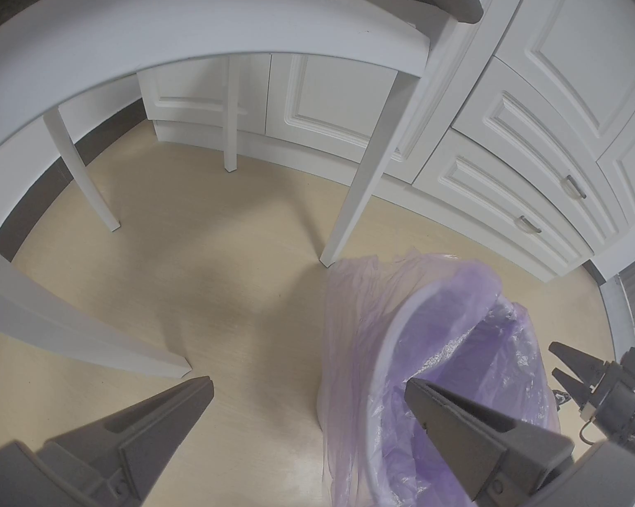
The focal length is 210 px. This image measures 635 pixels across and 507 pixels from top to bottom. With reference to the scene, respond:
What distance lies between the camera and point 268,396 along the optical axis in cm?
28.1

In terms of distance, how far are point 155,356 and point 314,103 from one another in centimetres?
54.2

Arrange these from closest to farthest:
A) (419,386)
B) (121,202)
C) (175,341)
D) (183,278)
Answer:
(419,386)
(175,341)
(183,278)
(121,202)

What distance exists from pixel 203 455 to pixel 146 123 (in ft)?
3.471

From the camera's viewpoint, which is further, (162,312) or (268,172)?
(268,172)

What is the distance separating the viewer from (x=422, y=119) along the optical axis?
0.401m

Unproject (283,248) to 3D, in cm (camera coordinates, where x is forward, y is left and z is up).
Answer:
(44.3, 7.0, 1.1)

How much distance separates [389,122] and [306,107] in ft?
1.060

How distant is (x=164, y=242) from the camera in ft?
1.271

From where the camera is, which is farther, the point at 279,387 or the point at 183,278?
the point at 183,278

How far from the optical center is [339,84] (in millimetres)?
387

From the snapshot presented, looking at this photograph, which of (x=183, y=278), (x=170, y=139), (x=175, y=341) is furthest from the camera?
(x=170, y=139)

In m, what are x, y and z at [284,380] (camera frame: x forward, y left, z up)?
(0.301, 0.052, -0.201)

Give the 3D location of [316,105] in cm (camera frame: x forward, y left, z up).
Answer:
(43.6, 0.0, 33.5)

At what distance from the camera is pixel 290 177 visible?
576 mm

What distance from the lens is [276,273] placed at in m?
0.408

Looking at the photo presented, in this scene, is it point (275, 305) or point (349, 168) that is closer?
point (275, 305)

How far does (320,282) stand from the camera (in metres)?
0.417

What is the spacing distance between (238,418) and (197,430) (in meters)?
0.065

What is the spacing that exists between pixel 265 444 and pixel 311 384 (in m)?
0.119

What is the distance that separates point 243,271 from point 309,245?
149 mm

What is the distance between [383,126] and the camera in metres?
0.211

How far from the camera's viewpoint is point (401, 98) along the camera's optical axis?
181 millimetres
